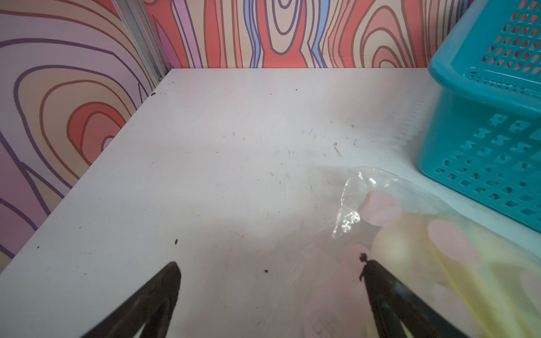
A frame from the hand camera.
I can touch the teal basket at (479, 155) with my fingertips by moving 16.8 centimeters right, 2.7 centimeters up and 7.7 centimeters forward.
